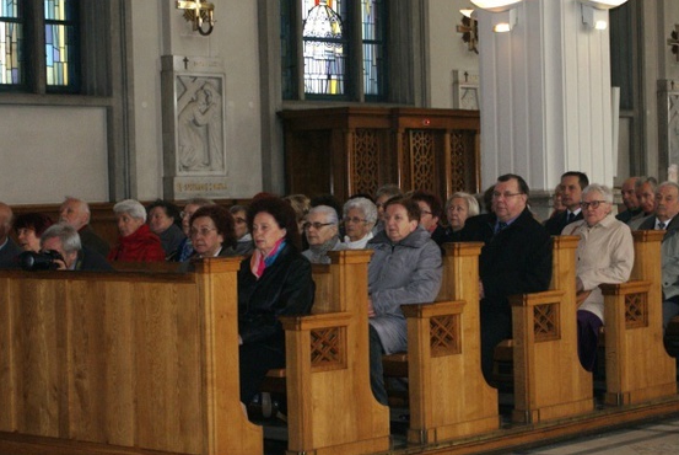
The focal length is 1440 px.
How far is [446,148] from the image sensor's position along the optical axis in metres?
14.6

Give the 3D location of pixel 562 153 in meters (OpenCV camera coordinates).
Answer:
(1.62, -0.54, 10.37)

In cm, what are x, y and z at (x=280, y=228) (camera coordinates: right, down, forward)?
(-27, 0, 649)

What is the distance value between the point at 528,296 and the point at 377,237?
910mm

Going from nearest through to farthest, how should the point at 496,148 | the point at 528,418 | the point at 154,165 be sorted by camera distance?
the point at 528,418
the point at 496,148
the point at 154,165

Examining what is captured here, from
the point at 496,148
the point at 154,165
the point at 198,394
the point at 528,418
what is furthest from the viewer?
the point at 154,165

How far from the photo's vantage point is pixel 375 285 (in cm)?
713

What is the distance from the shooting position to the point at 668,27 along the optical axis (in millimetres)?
17814

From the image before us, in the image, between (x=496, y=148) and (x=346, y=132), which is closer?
(x=496, y=148)

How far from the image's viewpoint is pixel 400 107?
1411cm

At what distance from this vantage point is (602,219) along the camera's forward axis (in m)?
7.84

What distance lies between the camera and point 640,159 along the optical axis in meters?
17.6

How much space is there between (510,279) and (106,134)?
7010 millimetres

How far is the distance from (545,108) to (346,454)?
481 cm

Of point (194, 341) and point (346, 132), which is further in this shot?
point (346, 132)

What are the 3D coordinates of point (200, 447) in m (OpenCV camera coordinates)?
(-0.55, 0.86, 5.67)

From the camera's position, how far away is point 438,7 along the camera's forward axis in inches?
618

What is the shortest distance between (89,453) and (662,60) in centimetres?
1306

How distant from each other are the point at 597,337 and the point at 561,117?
3.18 metres

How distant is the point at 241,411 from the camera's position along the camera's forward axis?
19.0 feet

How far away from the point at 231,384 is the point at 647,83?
12.8 meters

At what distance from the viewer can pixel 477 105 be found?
16.0 m

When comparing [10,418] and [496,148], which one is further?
[496,148]
